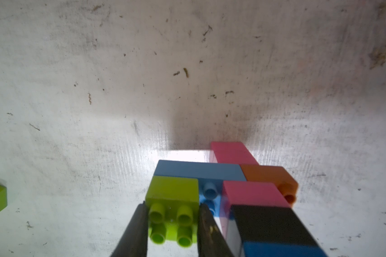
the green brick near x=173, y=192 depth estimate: 9 cm.
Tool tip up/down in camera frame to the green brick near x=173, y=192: Up.
